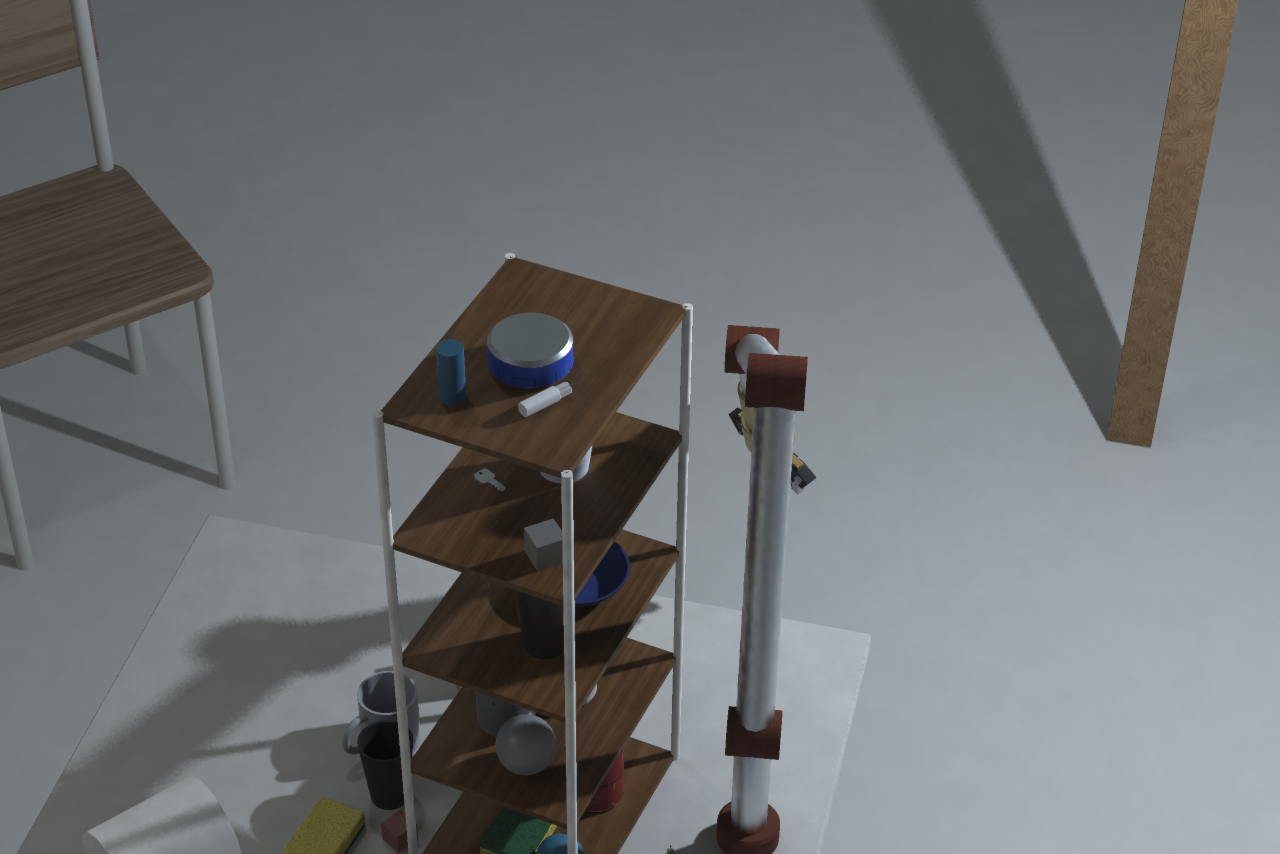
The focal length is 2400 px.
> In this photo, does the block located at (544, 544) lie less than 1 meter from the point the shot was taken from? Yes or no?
No
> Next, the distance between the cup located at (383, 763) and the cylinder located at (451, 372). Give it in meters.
0.65 meters
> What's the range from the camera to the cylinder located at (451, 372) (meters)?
2.31 meters
